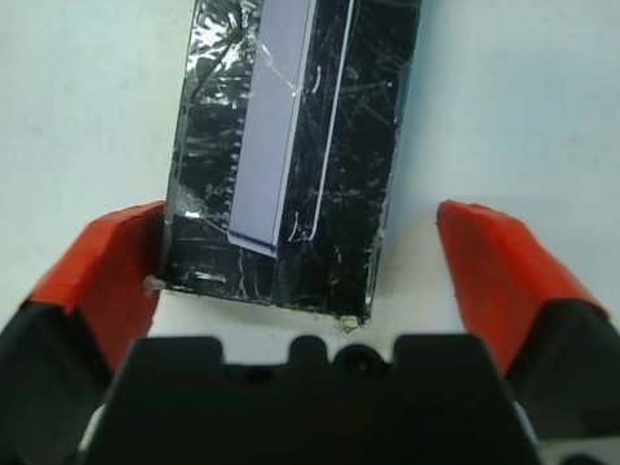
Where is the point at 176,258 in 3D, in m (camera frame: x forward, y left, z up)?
(0.091, 0.031, -0.006)

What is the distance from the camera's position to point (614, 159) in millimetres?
121

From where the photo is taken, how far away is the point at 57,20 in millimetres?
111

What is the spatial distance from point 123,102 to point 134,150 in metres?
0.01

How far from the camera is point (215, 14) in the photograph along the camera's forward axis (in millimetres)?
90

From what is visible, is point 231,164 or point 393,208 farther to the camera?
point 393,208

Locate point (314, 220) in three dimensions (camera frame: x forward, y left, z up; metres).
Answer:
(0.091, -0.001, 0.003)

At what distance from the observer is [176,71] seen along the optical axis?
4.57 inches

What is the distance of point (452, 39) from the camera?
0.12 metres

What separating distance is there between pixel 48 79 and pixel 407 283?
120 millimetres

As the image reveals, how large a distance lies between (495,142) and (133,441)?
0.12m

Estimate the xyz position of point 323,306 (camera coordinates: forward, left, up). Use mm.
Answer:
(92, -3, -18)

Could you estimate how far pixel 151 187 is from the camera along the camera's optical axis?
11.6 cm

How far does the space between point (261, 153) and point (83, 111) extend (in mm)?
60

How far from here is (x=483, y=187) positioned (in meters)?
0.12

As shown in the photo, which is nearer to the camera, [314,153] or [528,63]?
[314,153]

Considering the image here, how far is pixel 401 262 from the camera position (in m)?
0.12

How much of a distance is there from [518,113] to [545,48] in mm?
21

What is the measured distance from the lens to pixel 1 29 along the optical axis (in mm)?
110

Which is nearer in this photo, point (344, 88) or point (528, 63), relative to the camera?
point (344, 88)

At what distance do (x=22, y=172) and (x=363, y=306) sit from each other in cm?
10.3
